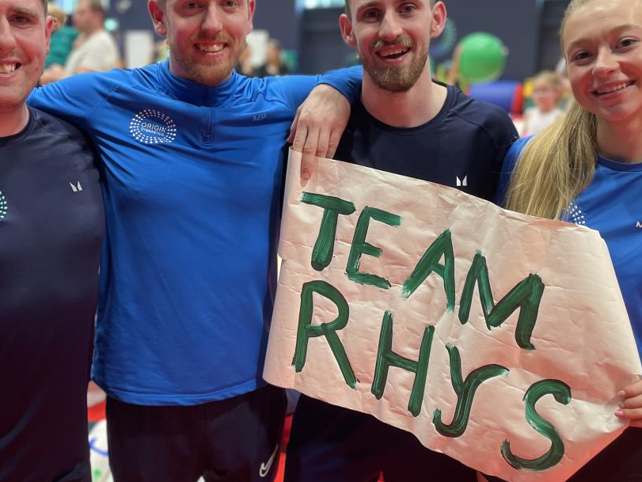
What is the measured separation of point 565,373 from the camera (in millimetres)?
1411

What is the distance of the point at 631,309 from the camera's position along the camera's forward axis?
1423 mm

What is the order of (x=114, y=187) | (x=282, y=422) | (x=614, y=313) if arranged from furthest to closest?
(x=282, y=422) → (x=114, y=187) → (x=614, y=313)

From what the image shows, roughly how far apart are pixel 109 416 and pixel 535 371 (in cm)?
104

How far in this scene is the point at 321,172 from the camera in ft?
5.33

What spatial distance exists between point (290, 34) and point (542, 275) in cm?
1375

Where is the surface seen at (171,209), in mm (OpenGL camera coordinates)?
(-360, 76, -1586)

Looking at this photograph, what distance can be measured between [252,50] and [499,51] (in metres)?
5.53

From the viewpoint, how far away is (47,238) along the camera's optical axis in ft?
4.43

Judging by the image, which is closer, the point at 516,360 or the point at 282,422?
the point at 516,360

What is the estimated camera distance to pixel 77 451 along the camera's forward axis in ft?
4.94

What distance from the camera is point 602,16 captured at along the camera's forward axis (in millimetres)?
1423

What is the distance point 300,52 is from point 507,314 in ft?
45.8

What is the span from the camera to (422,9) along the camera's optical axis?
1.68 m

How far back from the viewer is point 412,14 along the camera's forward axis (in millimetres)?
1671

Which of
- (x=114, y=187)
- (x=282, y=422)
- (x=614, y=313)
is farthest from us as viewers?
(x=282, y=422)

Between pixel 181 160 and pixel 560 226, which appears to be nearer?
pixel 560 226

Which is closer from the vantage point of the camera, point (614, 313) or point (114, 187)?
point (614, 313)

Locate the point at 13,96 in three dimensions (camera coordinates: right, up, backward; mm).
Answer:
(-631, 295, -1326)

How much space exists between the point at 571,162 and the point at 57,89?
4.08ft

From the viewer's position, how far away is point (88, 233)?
142cm

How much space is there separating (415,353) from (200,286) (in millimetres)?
538

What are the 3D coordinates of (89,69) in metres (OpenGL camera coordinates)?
(-2.11, 1.57, -5.95)
